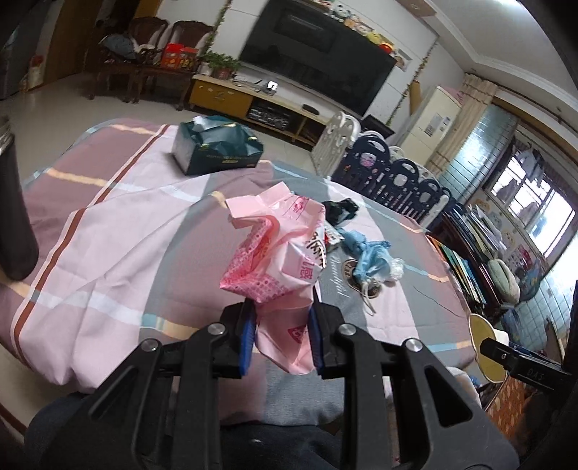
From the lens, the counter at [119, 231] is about 22 cm away.
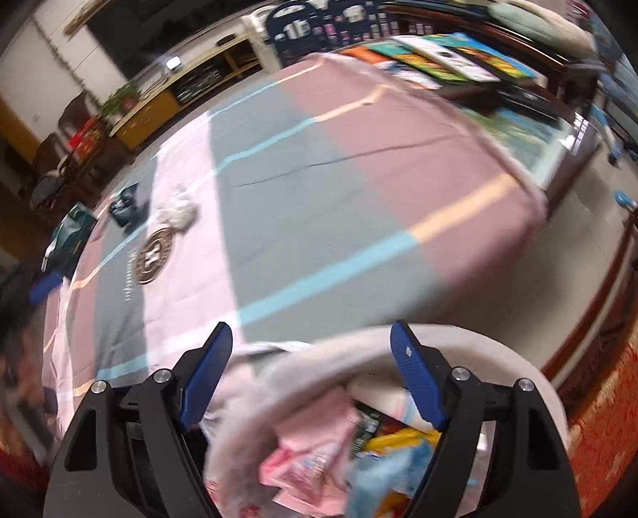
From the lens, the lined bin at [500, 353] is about 12 cm away.
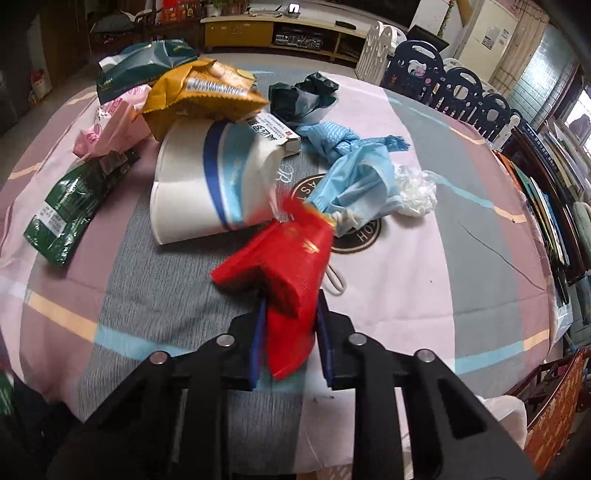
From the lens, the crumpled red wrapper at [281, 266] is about 11 cm away.
